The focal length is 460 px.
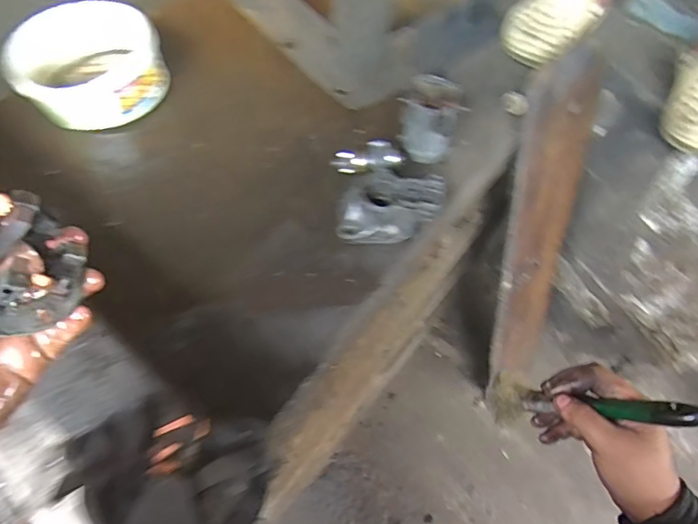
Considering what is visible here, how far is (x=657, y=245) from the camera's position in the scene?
36.49 inches

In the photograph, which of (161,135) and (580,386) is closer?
(580,386)

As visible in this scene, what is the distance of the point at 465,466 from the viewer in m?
1.230

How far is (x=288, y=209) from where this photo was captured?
668 millimetres

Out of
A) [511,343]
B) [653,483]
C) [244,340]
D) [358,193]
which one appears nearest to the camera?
[653,483]

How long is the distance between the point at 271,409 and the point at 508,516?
3.125 ft

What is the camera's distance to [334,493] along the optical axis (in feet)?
3.898

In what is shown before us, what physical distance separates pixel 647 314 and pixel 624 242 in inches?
7.27

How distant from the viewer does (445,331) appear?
1.399 metres

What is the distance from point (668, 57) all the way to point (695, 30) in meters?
0.064

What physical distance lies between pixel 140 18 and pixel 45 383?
56.7 cm

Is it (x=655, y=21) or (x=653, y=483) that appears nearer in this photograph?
(x=653, y=483)

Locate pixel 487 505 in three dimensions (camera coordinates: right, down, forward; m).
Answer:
(0.363, 0.636, 1.188)

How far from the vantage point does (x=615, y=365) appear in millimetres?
1226

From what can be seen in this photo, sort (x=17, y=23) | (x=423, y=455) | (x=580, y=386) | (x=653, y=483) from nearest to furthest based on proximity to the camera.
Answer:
(x=653, y=483)
(x=580, y=386)
(x=17, y=23)
(x=423, y=455)

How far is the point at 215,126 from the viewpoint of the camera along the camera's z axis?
775 millimetres

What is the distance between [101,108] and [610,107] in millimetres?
926

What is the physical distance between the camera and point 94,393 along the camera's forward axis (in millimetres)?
415

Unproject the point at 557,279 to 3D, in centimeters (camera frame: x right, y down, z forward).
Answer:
(57.7, 4.9, 124.8)

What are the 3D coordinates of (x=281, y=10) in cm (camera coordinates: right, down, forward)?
(-12.3, -46.3, 85.3)

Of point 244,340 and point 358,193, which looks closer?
point 244,340

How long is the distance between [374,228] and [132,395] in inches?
13.93

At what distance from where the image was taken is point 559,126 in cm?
80.5
